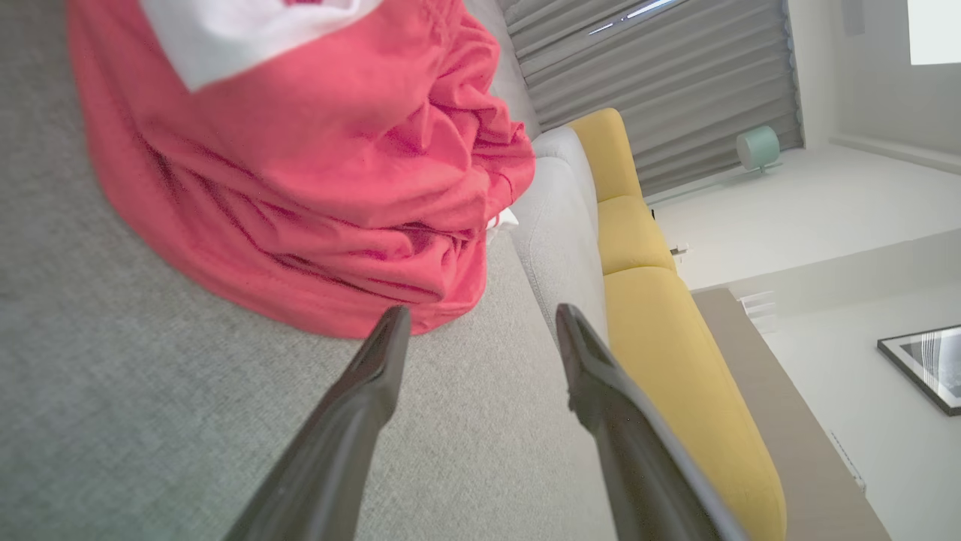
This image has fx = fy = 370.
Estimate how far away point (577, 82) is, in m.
3.23
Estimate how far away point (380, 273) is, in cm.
14.5
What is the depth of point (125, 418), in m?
0.10
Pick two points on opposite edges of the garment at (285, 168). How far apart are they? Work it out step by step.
Real size: about 19.9 cm
Opposite edges: (94, 168), (533, 168)
Size in the image = 533 - 94 = 439 px
